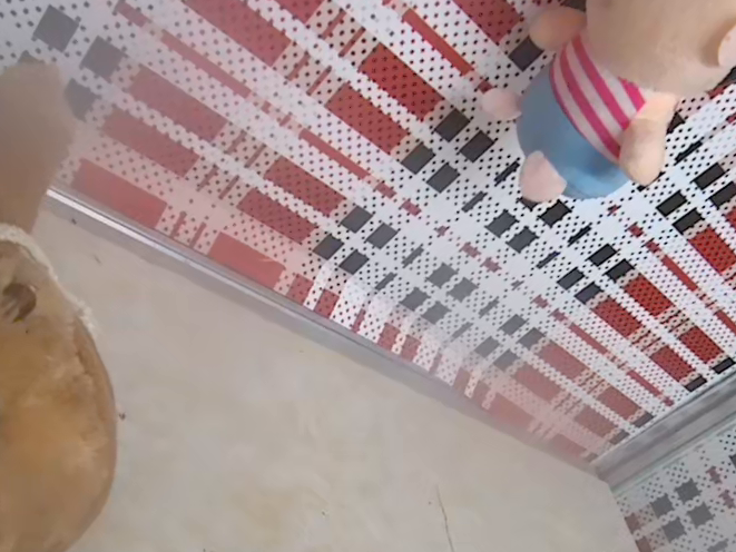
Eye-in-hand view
Along the viewing direction, how far away is the spot at (565, 402) (cm)? 88 cm
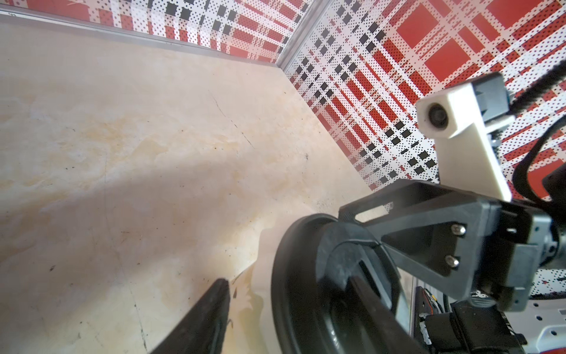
Along the viewing direction, how far away is the spot at (95, 53) (cm)? 29 cm
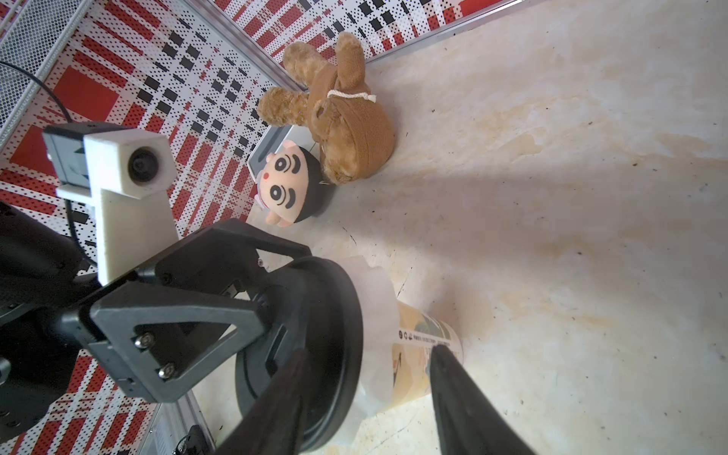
Along the viewing direction, how far away is the spot at (560, 186) (cm)? 24 cm
